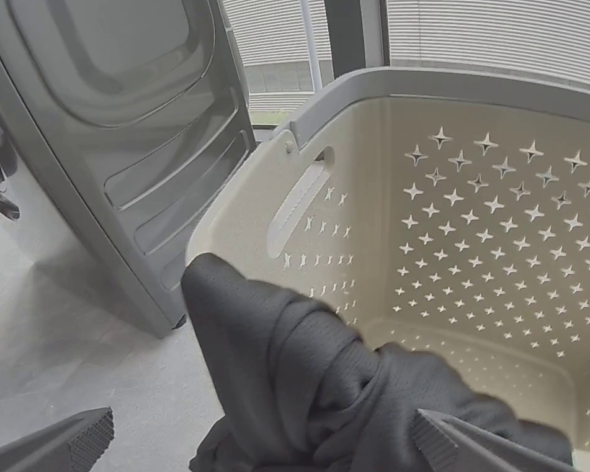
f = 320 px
So which is further, the spot at pixel <347, 411> or the spot at pixel <47, 376>?
The spot at pixel <47, 376> is further away.
what is distance between the dark garment at pixel <334, 394> and the laundry basket at pixel <527, 92>
Best guess: 10.5 in.
I want the one farther from the camera, the spot at pixel <532, 199> or the dark garment at pixel <334, 394>.
The spot at pixel <532, 199>, by depth.
Need depth of the laundry basket at pixel <527, 92> from the camera.
8.6 in.
Taking 3 in as the threshold, is the spot at pixel <200, 258> beyond it from the camera?
Yes
If I'm looking through this camera, how far away is the spot at pixel <5, 253>?
About 31.1 in from the camera.
Where along the depth axis is the spot at pixel <379, 443>, counting from the camera?
Maybe 3.5 in.
I'd like the distance from the camera to the spot at pixel <64, 374>.
About 18.3 in.
